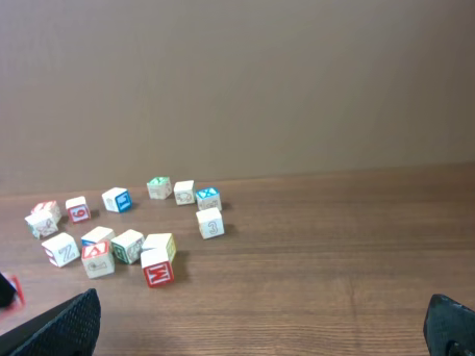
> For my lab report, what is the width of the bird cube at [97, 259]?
Approximately 3.3 centimeters
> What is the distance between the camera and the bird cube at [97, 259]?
Approximately 40.3 centimeters
